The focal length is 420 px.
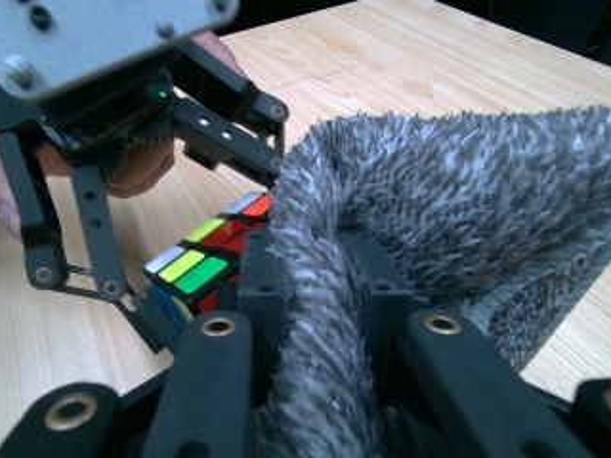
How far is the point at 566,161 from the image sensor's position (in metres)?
0.092

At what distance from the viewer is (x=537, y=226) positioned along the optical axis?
0.093m

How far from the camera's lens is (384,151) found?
9.7 cm

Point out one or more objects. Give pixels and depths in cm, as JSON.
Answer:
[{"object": "grey fuzzy cloth", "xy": [482, 191], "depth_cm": 9.3}]

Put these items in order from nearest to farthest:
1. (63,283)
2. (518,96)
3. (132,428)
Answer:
1. (132,428)
2. (63,283)
3. (518,96)

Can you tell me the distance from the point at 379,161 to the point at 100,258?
100mm

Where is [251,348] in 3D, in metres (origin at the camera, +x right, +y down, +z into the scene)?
(-0.008, 0.018, 0.064)

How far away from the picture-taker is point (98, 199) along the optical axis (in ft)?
0.457

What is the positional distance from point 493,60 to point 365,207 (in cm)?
42.5

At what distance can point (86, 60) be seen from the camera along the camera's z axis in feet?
0.298

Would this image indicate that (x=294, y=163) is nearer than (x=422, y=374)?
No

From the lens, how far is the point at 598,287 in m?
0.251

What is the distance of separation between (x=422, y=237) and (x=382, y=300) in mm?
28

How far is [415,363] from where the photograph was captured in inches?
2.62

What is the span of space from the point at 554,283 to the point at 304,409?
7.2 cm

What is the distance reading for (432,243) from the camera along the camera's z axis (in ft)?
0.317

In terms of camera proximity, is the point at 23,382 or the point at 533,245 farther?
the point at 23,382

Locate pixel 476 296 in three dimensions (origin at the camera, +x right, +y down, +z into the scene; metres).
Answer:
(0.041, 0.016, 0.103)
